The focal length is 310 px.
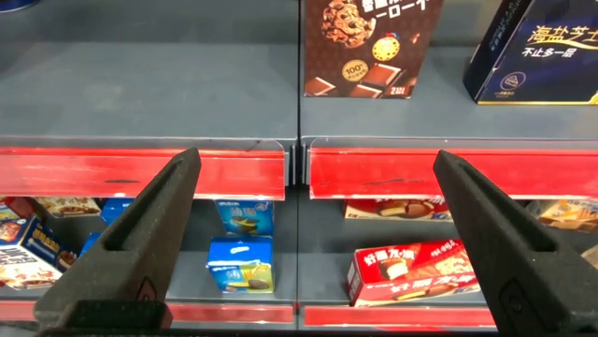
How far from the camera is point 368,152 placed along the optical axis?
9.17 inches

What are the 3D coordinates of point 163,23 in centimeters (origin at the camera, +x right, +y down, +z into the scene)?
(-15.2, -16.5, 34.6)

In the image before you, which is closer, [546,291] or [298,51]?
[546,291]

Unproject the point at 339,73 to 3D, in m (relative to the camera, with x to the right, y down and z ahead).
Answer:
(0.034, -0.077, 0.248)

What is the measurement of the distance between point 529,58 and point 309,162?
0.604ft

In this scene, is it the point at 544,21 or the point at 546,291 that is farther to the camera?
the point at 544,21

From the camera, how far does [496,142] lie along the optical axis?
236 millimetres

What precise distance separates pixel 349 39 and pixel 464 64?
5.65 inches

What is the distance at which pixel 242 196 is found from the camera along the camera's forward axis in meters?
0.253

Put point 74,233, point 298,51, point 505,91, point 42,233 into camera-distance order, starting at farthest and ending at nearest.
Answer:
point 74,233, point 42,233, point 298,51, point 505,91

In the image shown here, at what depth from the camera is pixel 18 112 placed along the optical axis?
254mm

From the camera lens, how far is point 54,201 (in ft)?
1.987

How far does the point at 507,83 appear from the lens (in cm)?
24.7

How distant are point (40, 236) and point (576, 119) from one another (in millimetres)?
710

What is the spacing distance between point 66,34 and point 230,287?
17.38 inches

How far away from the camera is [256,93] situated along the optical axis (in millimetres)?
270

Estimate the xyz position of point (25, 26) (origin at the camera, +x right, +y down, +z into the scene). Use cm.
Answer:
(-30.5, -15.9, 34.1)

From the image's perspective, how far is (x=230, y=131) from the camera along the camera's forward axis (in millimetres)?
242

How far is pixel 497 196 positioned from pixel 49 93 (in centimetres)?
34.2

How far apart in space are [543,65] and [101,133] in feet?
1.140

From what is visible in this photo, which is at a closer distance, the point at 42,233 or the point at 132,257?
the point at 132,257

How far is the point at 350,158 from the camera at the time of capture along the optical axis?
23.5 cm

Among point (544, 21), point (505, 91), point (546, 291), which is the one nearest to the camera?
point (546, 291)
